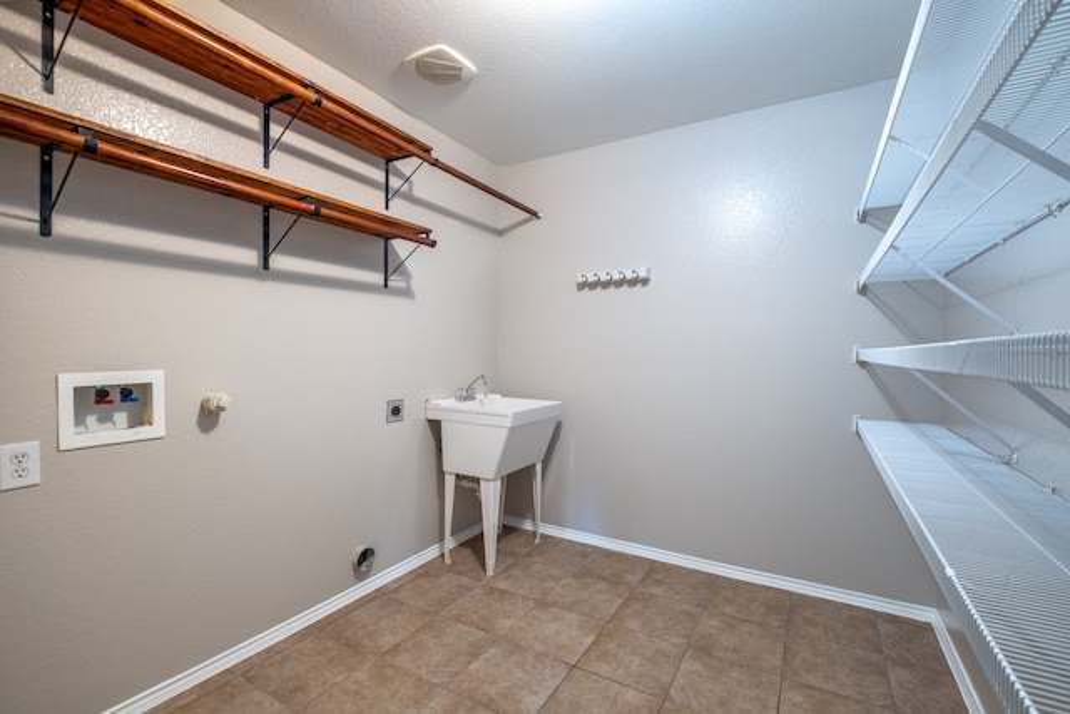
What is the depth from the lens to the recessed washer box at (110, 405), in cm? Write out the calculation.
Edge pixels: (57, 410), (165, 410)
True span parallel to the image plane ≈ 34.8 cm
Span in pixels = 165 − 57 = 108 px
Focal length ≈ 460 px
Depth = focal length × true span / span in pixels = 460 × 34.8 / 108 = 148.2 cm
